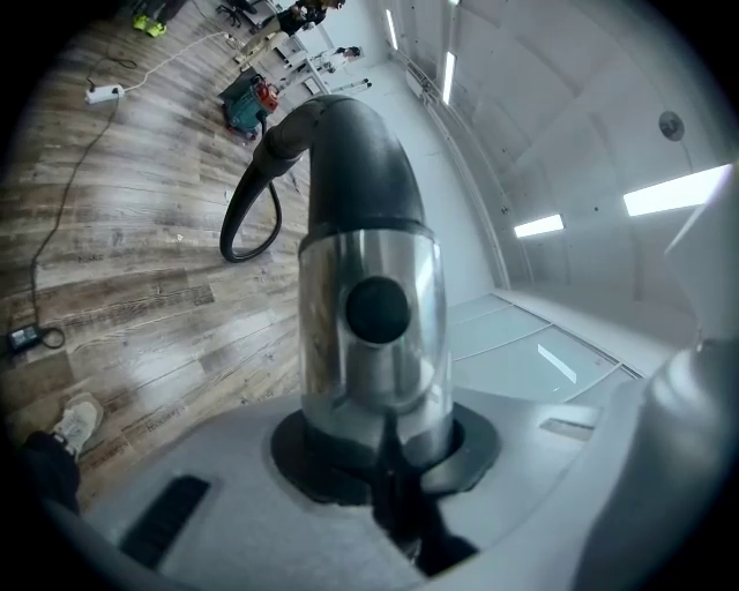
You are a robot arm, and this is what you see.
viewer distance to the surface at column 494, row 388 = 1.35 metres.
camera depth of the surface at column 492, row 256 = 3.87 metres.
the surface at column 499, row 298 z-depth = 3.34 metres.
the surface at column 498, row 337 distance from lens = 2.10 metres.
